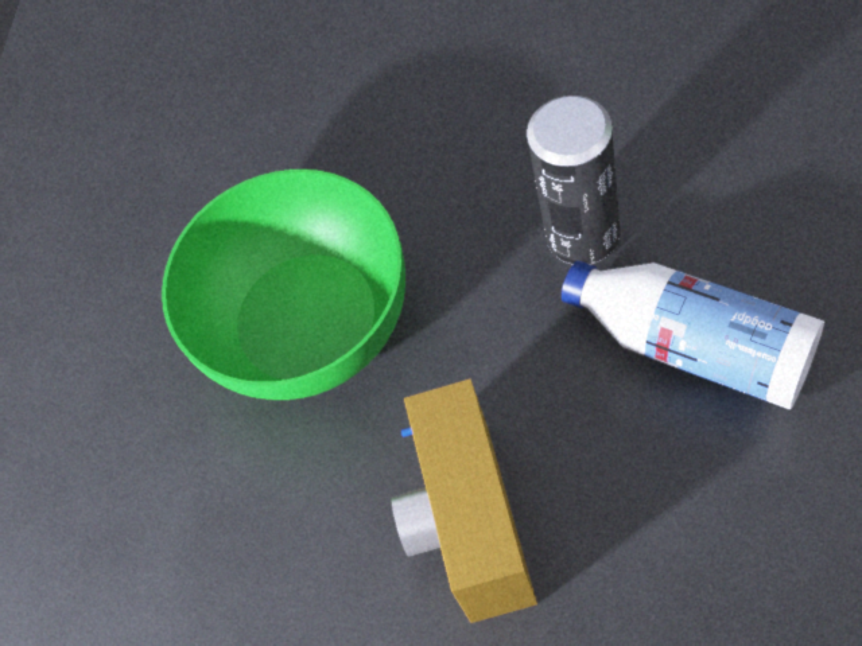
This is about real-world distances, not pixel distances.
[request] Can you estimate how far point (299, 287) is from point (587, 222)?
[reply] About 8.7 inches.
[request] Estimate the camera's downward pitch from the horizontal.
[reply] About 61 deg.
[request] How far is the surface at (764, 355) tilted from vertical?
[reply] About 58 deg.
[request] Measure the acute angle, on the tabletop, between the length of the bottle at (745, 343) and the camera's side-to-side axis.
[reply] About 27 deg.
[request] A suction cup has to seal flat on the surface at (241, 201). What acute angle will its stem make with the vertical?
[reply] About 85 deg.
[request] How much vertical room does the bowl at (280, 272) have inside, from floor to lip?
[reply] About 2.5 inches.
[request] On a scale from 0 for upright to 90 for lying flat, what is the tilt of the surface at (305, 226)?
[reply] About 40 deg.
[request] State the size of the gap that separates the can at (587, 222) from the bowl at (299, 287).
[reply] About 3.9 inches.
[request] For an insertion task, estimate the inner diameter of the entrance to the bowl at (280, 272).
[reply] About 6.4 inches.
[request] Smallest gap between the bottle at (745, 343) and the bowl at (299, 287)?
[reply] About 4.2 inches.
